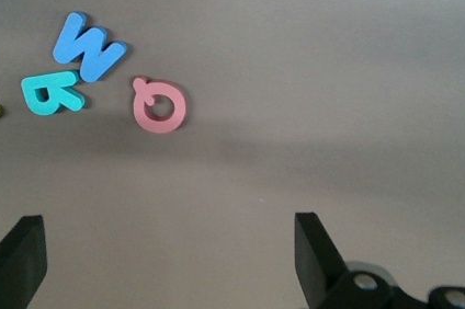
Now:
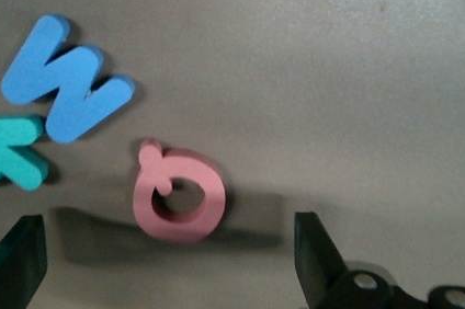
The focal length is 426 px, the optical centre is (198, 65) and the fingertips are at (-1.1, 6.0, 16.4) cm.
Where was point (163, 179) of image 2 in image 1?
[149, 96]
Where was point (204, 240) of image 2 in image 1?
[178, 131]
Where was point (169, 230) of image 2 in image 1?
[155, 125]
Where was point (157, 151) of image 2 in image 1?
[143, 81]
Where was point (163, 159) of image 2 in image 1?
[147, 85]
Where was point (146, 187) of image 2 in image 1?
[139, 102]
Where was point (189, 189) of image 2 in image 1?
[164, 101]
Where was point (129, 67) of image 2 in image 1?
[123, 36]
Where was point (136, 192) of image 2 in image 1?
[134, 105]
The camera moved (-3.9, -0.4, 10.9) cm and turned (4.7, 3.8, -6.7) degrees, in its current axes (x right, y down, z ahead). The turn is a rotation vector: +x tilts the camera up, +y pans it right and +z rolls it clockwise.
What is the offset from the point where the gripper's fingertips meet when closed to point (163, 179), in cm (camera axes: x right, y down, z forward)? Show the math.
In image 1: (149, 96)
Lens distortion: small
With the camera's turn undone = (149, 96) rotated by (-4.7, -3.8, 6.7) degrees = (114, 124)
Disparity in y = 124 - 179 = -55 px
Pixels from centre = 124 - 65 = 59 px
Depth = (focal length × move down - pixels from centre × move ahead) / disparity = (426 × (-0.4) - 59 × 10.9) / (-55) = (-170.4 - 643.1) / (-55) = -813.5 / (-55) = 14.8 cm
Right of the camera = (x - centre x) × depth / focal length = (163 - 198) × 14.8 / 426 = -1.2 cm
Down from the camera = (y - centre y) × depth / focal length = (179 - 65) × 14.8 / 426 = 4.0 cm
Offset = (right, down, depth) - fingertips = (-1.2, 4.0, 14.8) - (-1.1, 6.0, 16.4) = (-0.1, -2.0, -1.6) cm
Is that point where the fingertips would close? no
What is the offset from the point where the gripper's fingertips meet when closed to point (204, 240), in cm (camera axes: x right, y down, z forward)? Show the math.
In image 1: (178, 131)
Lens distortion: small
With the camera's turn undone = (178, 131) rotated by (-4.7, -3.8, 6.7) degrees = (139, 163)
Disparity in y = 163 - 240 = -77 px
Pixels from centre = 163 - 65 = 98 px
Depth = (focal length × move down - pixels from centre × move ahead) / disparity = (426 × (-0.4) - 98 × 10.9) / (-77) = (-170.4 - 1068.2) / (-77) = -1238.6 / (-77) = 16.1 cm
Right of the camera = (x - centre x) × depth / focal length = (204 - 198) × 16.1 / 426 = 0.2 cm
Down from the camera = (y - centre y) × depth / focal length = (240 - 65) × 16.1 / 426 = 6.6 cm
Offset = (right, down, depth) - fingertips = (0.2, 6.6, 16.1) - (-1.1, 6.0, 16.4) = (1.3, 0.6, -0.3) cm
Is that point where the fingertips would close? yes
